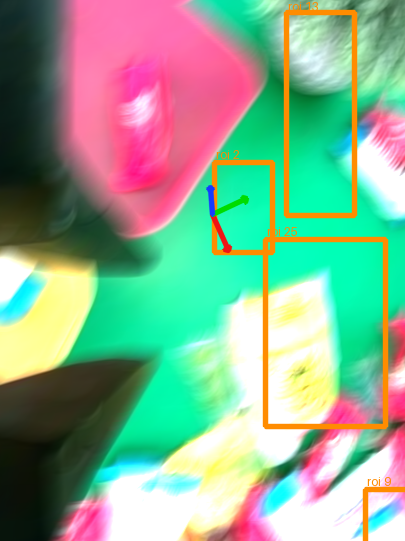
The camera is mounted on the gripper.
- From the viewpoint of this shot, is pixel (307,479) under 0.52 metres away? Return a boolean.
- True
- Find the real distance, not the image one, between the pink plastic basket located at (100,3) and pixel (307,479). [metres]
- approx 0.369 metres
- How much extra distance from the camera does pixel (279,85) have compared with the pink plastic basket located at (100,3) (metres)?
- It's 0.051 metres deeper.
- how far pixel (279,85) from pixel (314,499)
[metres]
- I'd say 0.324 metres.
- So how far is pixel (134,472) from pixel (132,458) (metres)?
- Just about 0.014 metres.
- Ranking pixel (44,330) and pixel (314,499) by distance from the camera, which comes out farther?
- Pixel (314,499) is deeper.
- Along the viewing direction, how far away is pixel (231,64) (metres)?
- The camera is 0.221 metres from pixel (231,64).
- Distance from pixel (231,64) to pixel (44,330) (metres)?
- approx 0.202 metres
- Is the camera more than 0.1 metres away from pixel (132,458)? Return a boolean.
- True
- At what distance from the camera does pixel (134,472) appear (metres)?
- 0.241 metres from the camera.
